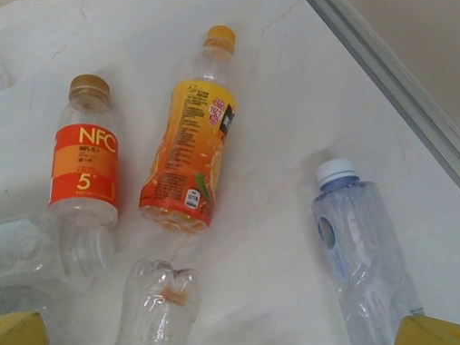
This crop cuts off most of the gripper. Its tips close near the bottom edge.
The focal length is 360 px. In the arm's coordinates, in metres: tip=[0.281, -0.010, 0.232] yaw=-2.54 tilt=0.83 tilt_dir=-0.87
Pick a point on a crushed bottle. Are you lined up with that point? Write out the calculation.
Crushed bottle: at (149, 340)
Going straight down, the gripper lands at: (245, 335)
Error right in the picture ≈ -0.067 m
Error up in the picture ≈ -0.005 m
Picture right, in the arm's axes = (cos(yaw), sin(yaw)) = (cos(-2.54), sin(-2.54)) = (-0.824, -0.566)
Picture up, in the arm's axes = (-sin(yaw), cos(yaw)) = (0.566, -0.824)
Move = error right × picture right + error up × picture up = -0.067 × (-0.824, -0.566) + (-0.005) × (0.566, -0.824) = (0.052, 0.042) m
Target = tip + move = (0.281, -0.010) + (0.052, 0.042) = (0.333, 0.032) m
Distance to move = √(0.052² + 0.042²) = 0.067 m
Lined up (within 0.02 m)? 0.067 ≥ 0.02, so no
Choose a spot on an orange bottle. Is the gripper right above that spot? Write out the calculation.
Orange bottle: at (190, 145)
Going straight down, the gripper lands at: (245, 335)
Error right in the picture ≈ -0.041 m
Error up in the picture ≈ 0.148 m
Picture right, in the arm's axes = (cos(yaw), sin(yaw)) = (cos(-2.54), sin(-2.54)) = (-0.824, -0.566)
Picture up, in the arm's axes = (-sin(yaw), cos(yaw)) = (0.566, -0.824)
Move = error right × picture right + error up × picture up = -0.041 × (-0.824, -0.566) + 0.148 × (0.566, -0.824) = (0.118, -0.099) m
Target = tip + move = (0.281, -0.010) + (0.118, -0.099) = (0.399, -0.109) m
Distance to move = √(0.118² + (-0.099)²) = 0.154 m
Lined up (within 0.02 m)? 0.154 ≥ 0.02, so no
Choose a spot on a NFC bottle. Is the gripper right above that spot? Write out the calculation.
NFC bottle: at (84, 163)
Going straight down, the gripper lands at: (245, 335)
Error right in the picture ≈ -0.132 m
Error up in the picture ≈ 0.136 m
Picture right, in the arm's axes = (cos(yaw), sin(yaw)) = (cos(-2.54), sin(-2.54)) = (-0.824, -0.566)
Picture up, in the arm's axes = (-sin(yaw), cos(yaw)) = (0.566, -0.824)
Move = error right × picture right + error up × picture up = -0.132 × (-0.824, -0.566) + 0.136 × (0.566, -0.824) = (0.186, -0.037) m
Target = tip + move = (0.281, -0.010) + (0.186, -0.037) = (0.467, -0.047) m
Distance to move = √(0.186² + (-0.037)²) = 0.190 m
Lined up (within 0.02 m)? 0.190 ≥ 0.02, so no
